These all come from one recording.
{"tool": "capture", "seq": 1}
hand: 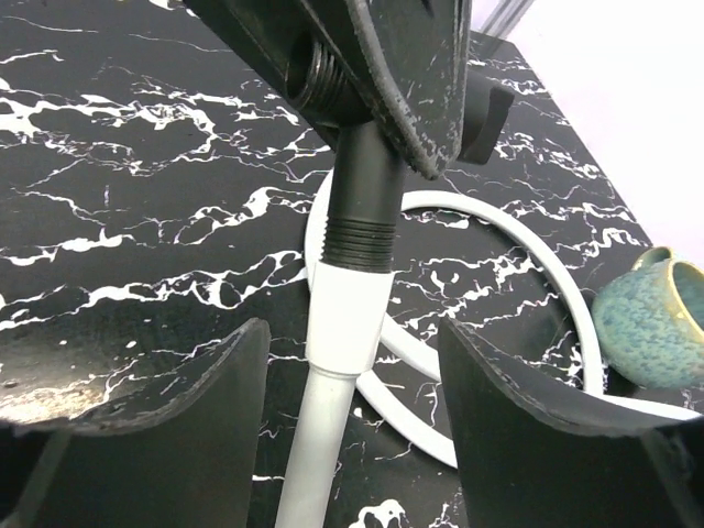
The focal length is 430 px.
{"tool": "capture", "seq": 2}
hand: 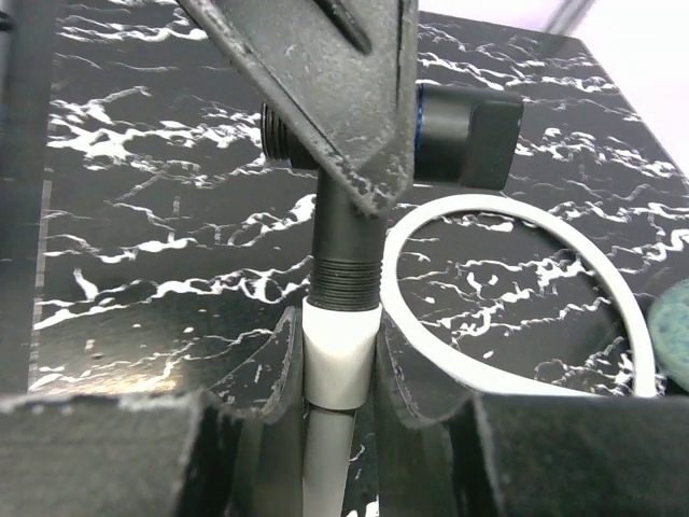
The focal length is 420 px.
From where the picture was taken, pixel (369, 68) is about 91 millimetres away.
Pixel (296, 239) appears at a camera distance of 318 millimetres.
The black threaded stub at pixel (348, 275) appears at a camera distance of 111 millimetres.
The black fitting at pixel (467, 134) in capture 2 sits 97 millimetres from the camera.
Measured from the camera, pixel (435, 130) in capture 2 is 97 millimetres away.
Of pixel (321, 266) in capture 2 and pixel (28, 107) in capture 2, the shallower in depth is pixel (321, 266) in capture 2.
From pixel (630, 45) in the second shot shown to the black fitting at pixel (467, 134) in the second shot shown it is 689 millimetres.
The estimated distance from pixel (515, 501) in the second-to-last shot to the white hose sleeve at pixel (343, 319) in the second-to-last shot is 59 millimetres.
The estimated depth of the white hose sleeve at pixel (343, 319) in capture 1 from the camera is 116 millimetres.
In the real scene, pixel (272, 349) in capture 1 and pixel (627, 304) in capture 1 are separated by 301 millimetres, point to point.
